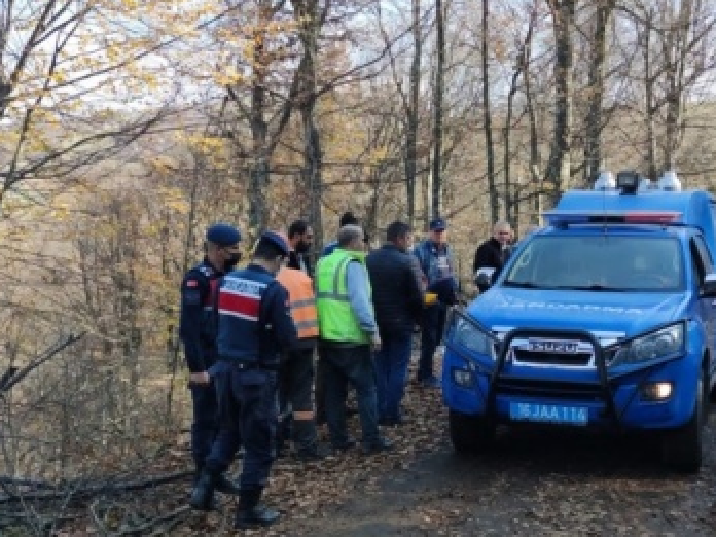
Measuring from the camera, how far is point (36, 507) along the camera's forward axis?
660cm

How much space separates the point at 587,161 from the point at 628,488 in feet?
50.5

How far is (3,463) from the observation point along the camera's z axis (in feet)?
31.9

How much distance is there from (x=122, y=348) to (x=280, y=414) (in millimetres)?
13834

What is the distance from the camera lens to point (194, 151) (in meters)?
15.7

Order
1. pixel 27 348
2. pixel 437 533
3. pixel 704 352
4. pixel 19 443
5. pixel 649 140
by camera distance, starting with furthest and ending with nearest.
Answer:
pixel 649 140
pixel 27 348
pixel 19 443
pixel 704 352
pixel 437 533

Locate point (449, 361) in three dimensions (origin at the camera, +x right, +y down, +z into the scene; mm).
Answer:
(730, 734, 6714)

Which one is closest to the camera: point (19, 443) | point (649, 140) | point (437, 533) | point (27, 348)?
point (437, 533)

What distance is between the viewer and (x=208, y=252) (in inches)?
264

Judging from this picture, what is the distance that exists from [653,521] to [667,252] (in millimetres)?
2680

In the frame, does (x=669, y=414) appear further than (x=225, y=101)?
No

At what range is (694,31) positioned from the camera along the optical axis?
3003cm

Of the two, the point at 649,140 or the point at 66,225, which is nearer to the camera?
the point at 66,225

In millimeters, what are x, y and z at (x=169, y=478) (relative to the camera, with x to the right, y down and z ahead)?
(-1486, 1675, 6943)

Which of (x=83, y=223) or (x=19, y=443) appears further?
(x=83, y=223)

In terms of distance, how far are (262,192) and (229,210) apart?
797cm

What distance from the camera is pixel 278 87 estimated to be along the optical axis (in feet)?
54.7

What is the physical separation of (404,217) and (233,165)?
15.3m

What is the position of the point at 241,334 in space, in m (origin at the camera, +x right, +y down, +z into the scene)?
(-0.78, 0.45, 5.93)

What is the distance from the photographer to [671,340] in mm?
6157

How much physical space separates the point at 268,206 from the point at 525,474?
14.1 metres

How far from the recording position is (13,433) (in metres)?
9.27

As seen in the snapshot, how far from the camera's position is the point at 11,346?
12.7 metres
